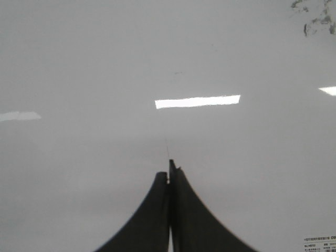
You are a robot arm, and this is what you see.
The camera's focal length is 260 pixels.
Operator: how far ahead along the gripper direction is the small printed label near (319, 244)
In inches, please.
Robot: about 5.4 inches
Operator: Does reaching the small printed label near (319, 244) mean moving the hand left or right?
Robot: right
